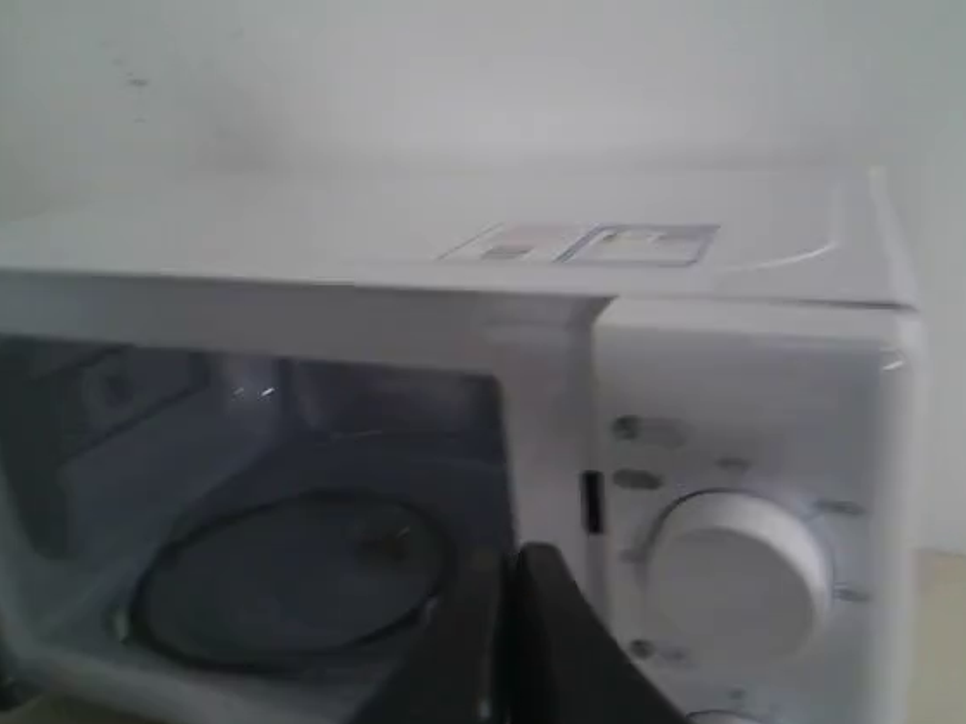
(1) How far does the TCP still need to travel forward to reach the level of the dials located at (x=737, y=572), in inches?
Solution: ~3.5 in
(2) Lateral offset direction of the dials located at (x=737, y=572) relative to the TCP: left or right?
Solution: Right
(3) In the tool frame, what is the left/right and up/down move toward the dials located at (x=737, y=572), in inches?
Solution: Right: 2.3 in and down: 2.1 in
